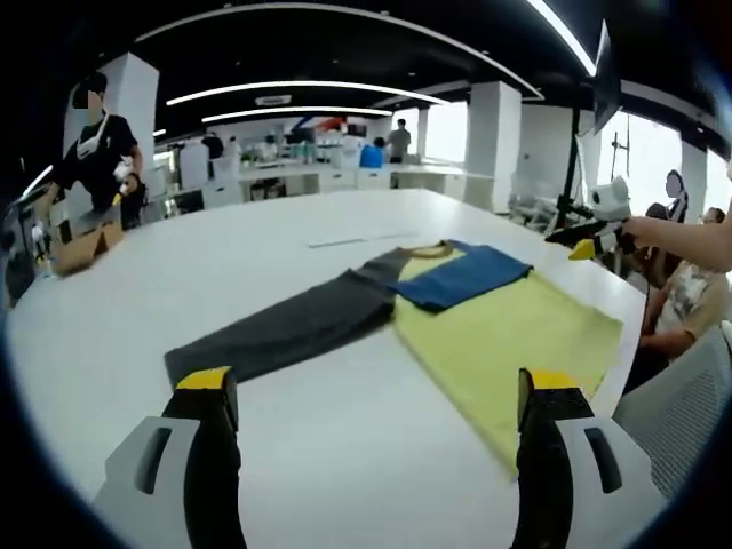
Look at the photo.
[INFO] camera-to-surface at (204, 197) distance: 1.73m.
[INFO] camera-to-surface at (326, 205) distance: 0.85m.
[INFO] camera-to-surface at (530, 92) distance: 3.06m.
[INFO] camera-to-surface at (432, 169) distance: 3.14m.
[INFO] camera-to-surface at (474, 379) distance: 0.22m.
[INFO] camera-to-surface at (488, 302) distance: 0.34m.
